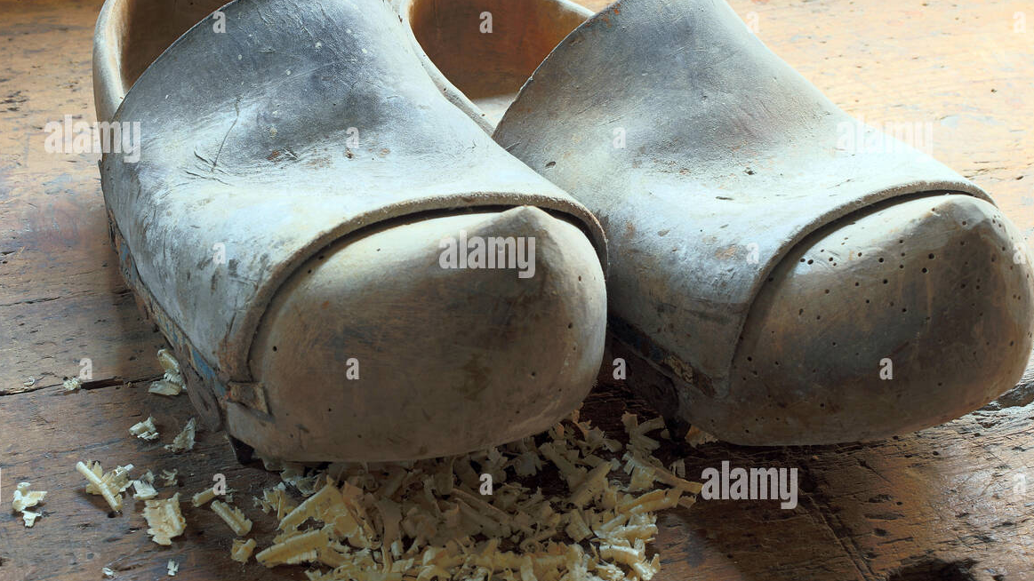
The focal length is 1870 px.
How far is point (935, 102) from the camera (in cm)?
72.7
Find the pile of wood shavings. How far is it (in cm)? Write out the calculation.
Position in the image: (479, 529)
Opposite edges: (236, 556), (691, 505)
Size in the image = √((691 - 236)² + (556 - 505)²) = 458 px
True size ≈ 11.8 cm
Depth = focal length × true size / size in the image = 1870 × 11.8 / 458 = 48.2 cm
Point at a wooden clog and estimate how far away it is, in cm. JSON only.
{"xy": [741, 212], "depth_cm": 49.4}
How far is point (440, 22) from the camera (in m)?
0.627
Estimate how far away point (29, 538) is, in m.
0.478
